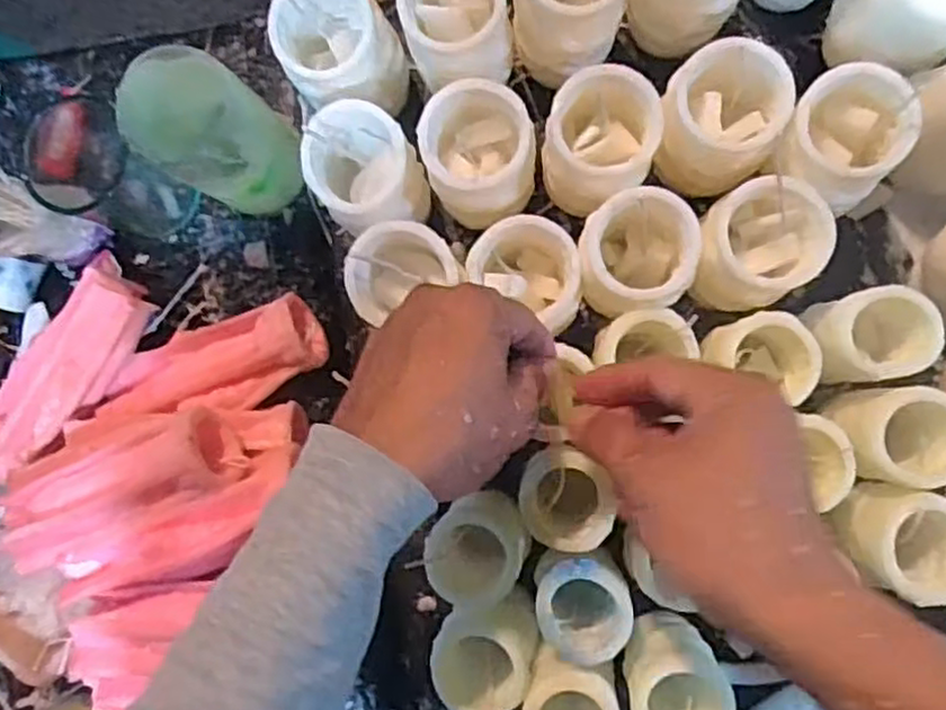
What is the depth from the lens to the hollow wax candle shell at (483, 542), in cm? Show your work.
Edge pixels: (478, 491), (477, 608)
True span parallel to the image plane ≈ 6.6 cm
Apparent span = √((478 − 477)² + (608 − 491)²) = 117 px
Focal length ≈ 790 px
Depth = focal length × true span / apparent span = 790 × 6.6 / 117 = 44.6 cm
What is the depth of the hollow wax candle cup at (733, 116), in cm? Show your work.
Edge pixels: (724, 37), (724, 192)
True span parallel to the image plane ≈ 8.7 cm
Apparent span = 192 − 37 = 155 px
Depth = focal length × true span / apparent span = 790 × 8.7 / 155 = 44.3 cm
